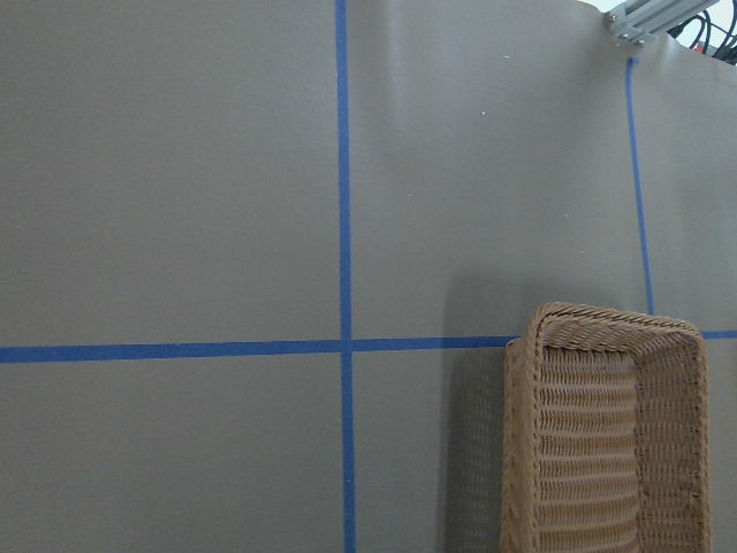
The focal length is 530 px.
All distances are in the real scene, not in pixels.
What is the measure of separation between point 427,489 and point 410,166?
0.29 meters

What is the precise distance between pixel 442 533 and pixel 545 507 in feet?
0.36

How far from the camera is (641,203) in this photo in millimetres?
647

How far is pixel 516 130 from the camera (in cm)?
56.4

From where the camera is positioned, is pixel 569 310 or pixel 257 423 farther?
pixel 569 310

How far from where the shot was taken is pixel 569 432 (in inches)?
21.04

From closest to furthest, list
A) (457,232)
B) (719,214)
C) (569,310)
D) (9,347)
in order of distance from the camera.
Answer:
(9,347), (569,310), (457,232), (719,214)

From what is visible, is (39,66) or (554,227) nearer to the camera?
(39,66)

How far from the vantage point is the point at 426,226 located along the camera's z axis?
496mm

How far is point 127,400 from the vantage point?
0.36 metres

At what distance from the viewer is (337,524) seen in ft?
1.39

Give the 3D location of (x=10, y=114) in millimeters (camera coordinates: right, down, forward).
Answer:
(-237, -109, 353)

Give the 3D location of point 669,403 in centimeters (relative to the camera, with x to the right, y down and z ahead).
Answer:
(32.0, 13.3, 56.8)

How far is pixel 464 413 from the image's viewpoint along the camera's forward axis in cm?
48.9

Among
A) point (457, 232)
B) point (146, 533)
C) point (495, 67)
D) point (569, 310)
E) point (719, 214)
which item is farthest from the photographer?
point (719, 214)

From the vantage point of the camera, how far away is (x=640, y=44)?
2.239 feet

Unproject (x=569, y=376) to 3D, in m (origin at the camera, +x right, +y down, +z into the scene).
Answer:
(0.204, 0.099, 0.544)

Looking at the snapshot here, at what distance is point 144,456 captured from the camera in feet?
1.20

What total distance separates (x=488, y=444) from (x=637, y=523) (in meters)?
0.21

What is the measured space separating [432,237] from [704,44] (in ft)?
2.18

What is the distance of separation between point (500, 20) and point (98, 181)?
0.44 meters

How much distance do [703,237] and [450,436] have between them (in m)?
0.47

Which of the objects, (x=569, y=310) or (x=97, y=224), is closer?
(x=97, y=224)
